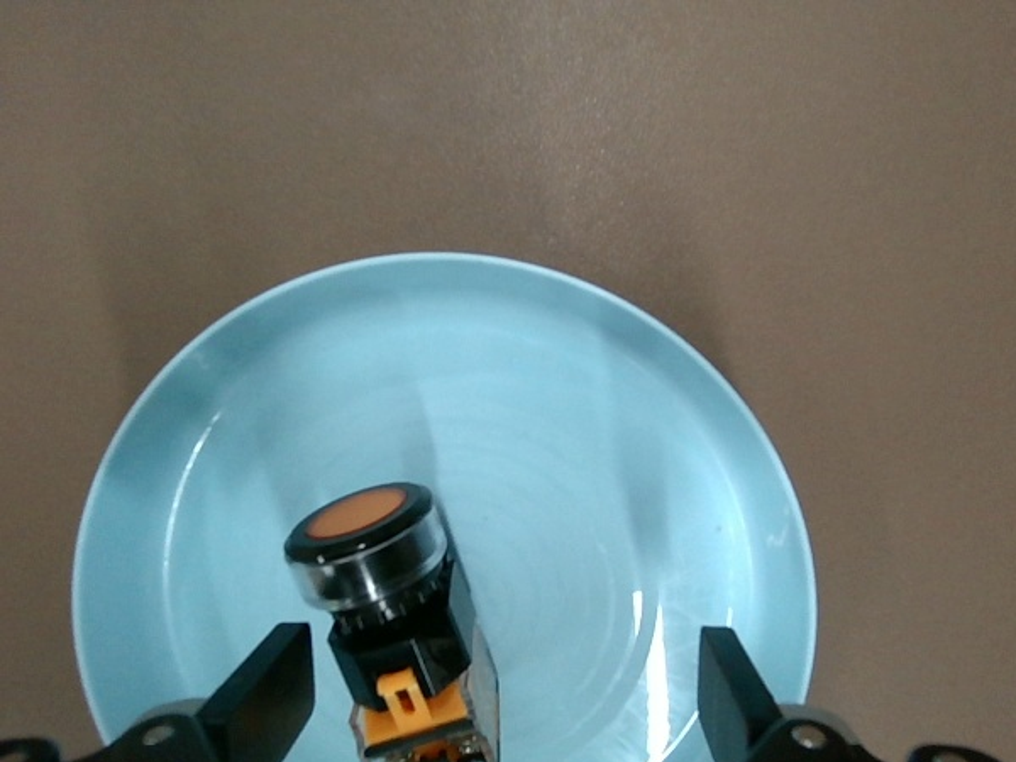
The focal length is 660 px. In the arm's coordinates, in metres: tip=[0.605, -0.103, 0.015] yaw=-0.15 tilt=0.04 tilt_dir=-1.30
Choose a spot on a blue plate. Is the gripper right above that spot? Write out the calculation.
Blue plate: pixel (615, 491)
Where the gripper would land: (508, 631)
Gap right in the image ~ 0.030 m
Gap up in the image ~ 0.039 m
Image right, in the arm's axes = (cos(yaw), sin(yaw)) = (cos(-0.15), sin(-0.15)) = (0.989, -0.149)
Image up, in the arm's axes = (-sin(yaw), cos(yaw)) = (0.149, 0.989)
Move = gap right * image right + gap up * image up = 0.030 * (0.989, -0.149) + 0.039 * (0.149, 0.989) = (0.035, 0.034) m
Goal = tip + move = (0.605, -0.103) + (0.035, 0.034) = (0.640, -0.069) m
Length of the move = sqrt(0.035**2 + 0.034**2) = 0.049 m
Lined up (within 0.02 m)? 0.049 >= 0.02, so no
